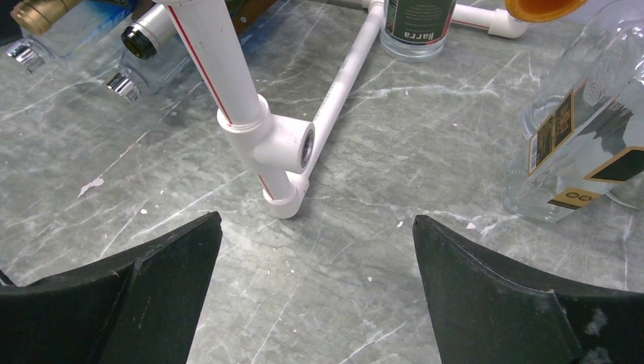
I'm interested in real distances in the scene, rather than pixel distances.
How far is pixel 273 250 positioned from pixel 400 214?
14.3cm

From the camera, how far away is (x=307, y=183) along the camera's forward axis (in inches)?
14.44

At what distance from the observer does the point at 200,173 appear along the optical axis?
398 millimetres

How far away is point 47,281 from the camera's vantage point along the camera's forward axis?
0.08 meters

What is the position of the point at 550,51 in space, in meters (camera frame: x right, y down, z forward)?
(0.317, -0.184, 0.463)

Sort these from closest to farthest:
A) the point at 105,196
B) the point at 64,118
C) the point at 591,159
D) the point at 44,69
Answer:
the point at 591,159
the point at 105,196
the point at 64,118
the point at 44,69

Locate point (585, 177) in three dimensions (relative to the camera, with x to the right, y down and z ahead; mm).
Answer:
(211, -2, 267)

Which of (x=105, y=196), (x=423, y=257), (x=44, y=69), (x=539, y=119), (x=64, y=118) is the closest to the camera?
(x=423, y=257)

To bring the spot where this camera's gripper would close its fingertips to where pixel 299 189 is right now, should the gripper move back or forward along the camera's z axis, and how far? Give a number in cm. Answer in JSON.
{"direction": "forward", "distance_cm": 19.8}

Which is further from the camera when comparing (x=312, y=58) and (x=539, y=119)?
(x=312, y=58)

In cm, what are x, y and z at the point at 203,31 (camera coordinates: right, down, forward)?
(-5.4, -6.5, 14.3)

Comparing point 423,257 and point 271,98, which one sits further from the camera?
point 271,98

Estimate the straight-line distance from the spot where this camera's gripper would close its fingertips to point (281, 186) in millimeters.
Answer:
152

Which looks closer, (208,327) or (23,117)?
(208,327)

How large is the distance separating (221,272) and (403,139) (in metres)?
0.26

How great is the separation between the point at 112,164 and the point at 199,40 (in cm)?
34.3

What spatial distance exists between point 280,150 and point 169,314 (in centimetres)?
13.2

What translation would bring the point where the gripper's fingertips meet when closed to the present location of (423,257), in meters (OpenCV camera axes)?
(0.045, 0.013, -0.016)

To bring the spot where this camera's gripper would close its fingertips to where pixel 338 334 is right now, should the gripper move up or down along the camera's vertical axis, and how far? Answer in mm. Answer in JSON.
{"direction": "down", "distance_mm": 126}

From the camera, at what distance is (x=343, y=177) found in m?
0.39

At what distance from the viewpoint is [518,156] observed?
1.130ft

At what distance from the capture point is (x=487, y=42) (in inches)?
18.82

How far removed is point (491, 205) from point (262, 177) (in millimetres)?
252

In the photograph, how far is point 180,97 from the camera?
457 mm

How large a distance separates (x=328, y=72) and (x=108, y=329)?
1.427ft

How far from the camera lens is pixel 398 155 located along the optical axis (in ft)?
1.30

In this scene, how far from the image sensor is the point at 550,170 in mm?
280
